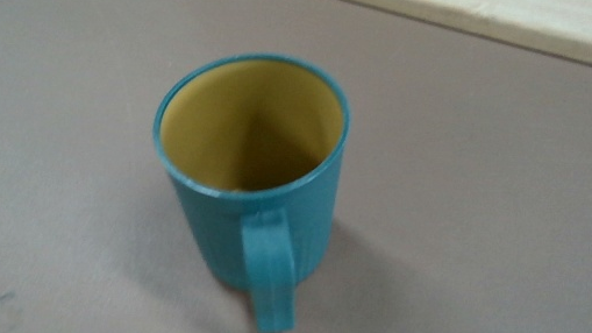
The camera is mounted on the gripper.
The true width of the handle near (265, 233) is 1.8 centimetres.
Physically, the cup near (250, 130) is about 11.7 centimetres in length.
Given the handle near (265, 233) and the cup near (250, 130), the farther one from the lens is the cup.
